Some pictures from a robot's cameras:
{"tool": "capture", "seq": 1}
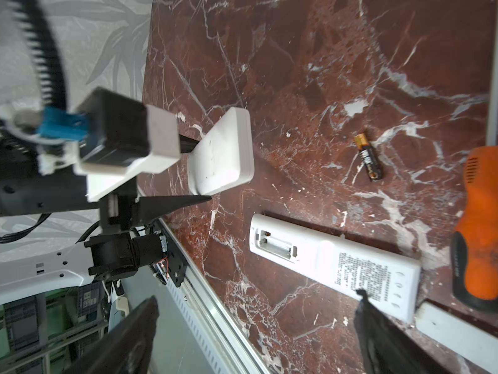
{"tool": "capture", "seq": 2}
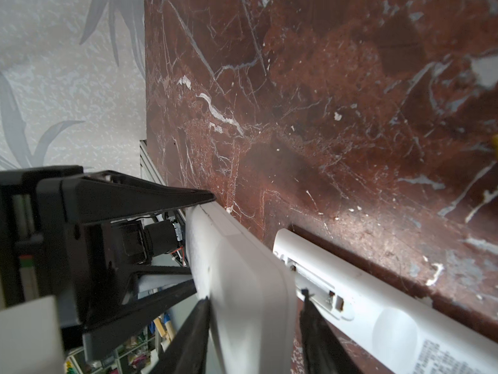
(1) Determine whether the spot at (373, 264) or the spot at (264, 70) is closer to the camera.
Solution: The spot at (373, 264) is in front.
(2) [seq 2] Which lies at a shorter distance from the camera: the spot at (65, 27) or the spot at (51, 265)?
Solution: The spot at (51, 265), it seems.
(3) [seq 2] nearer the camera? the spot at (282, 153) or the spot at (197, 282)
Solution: Looks like the spot at (197, 282).
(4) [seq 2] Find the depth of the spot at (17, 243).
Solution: Looks like 9.8 centimeters.
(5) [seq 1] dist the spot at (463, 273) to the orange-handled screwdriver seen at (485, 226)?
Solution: Roughly 3.3 centimeters.
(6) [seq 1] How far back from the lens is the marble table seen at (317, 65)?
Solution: Its depth is about 22.8 centimeters.
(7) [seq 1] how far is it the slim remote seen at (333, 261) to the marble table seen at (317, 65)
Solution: They're about 19.5 centimeters apart.
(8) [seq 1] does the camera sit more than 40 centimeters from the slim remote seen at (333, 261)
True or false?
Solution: False.
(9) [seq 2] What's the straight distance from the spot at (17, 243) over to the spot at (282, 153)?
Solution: Roughly 18.1 centimeters in a straight line.
